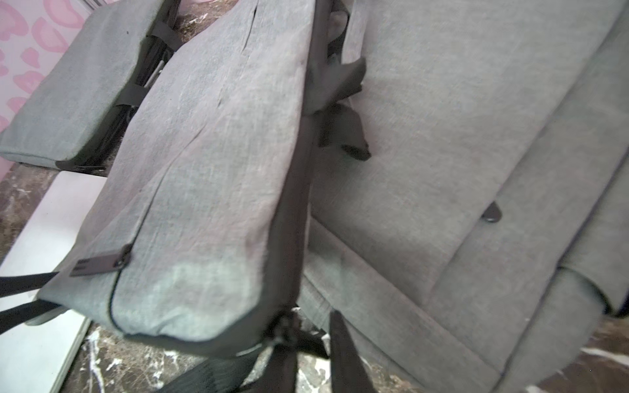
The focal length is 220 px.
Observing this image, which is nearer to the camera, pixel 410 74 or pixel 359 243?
pixel 359 243

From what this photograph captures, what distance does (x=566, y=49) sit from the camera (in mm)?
155

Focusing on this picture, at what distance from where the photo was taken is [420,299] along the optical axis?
135 mm

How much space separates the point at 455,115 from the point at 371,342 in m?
0.16

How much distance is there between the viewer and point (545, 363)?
120 millimetres

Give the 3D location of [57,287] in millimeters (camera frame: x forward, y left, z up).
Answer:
(129, 149, -49)

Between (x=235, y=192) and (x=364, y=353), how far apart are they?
5.06 inches

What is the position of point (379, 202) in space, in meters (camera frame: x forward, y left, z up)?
(0.156, -0.048, -0.003)

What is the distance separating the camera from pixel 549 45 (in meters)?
0.16

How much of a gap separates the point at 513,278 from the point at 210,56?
0.31m

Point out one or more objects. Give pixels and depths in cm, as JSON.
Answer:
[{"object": "zipper", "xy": [121, 259], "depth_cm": 11.0}]

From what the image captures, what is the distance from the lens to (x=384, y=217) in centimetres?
15.2

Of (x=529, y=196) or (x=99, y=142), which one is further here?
(x=99, y=142)

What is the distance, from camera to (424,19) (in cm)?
20.2

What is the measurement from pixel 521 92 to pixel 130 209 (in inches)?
10.37

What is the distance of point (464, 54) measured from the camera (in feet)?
0.58

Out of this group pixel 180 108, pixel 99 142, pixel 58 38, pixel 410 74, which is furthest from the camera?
pixel 58 38

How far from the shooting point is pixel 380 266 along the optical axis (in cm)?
14.6
